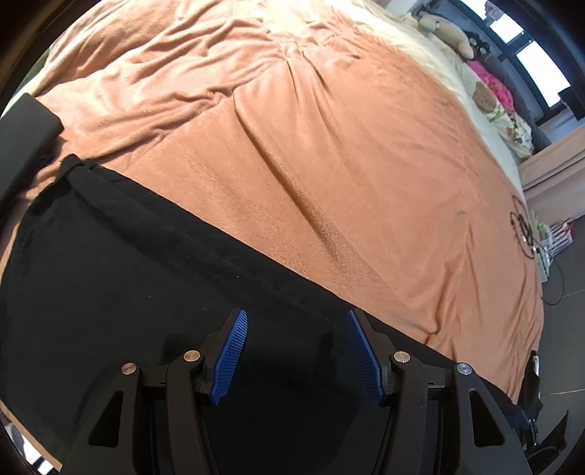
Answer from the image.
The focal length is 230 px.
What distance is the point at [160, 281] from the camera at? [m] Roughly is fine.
0.12 meters

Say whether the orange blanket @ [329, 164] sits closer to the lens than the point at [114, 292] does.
no

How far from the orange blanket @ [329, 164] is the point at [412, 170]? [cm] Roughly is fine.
13 centimeters

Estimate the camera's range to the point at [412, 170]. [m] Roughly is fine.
0.24 meters

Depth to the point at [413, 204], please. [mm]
223 millimeters

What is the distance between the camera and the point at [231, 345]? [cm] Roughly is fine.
8 centimeters

